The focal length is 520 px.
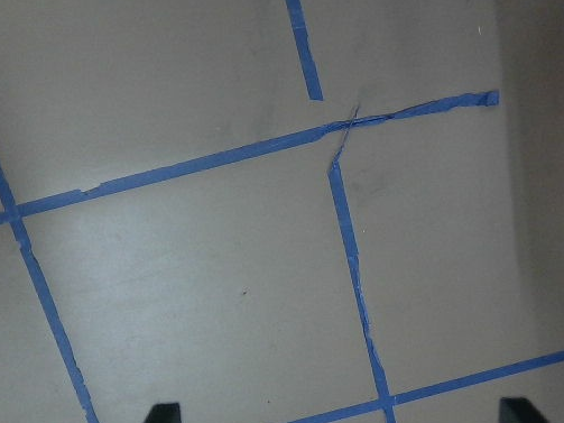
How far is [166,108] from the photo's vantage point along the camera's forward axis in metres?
0.38

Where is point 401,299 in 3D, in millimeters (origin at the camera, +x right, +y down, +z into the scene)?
(98, 72, 422)

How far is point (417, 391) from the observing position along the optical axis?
440mm

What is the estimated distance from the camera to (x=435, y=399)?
0.44 meters

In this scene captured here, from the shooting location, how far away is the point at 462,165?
40.0cm

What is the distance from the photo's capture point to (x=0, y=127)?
1.257ft

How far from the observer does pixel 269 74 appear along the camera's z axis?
0.38m

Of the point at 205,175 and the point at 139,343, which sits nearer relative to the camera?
the point at 205,175

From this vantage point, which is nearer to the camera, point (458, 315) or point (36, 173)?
point (36, 173)

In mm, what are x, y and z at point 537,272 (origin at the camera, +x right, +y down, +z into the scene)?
(210, 50, 421)

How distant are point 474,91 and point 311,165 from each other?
13.4 centimetres

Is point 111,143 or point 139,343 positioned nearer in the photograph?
point 111,143

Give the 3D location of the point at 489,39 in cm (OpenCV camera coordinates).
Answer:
(15.2, -12.6, 38.1)

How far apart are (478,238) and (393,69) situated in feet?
0.49

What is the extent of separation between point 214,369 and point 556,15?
38.0 centimetres

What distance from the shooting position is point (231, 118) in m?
0.39

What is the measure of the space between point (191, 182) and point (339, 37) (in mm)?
152

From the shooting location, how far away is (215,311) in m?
0.42

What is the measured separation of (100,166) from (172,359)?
6.47 inches

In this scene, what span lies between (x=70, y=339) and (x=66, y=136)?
0.529ft

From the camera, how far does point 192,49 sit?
0.38 metres
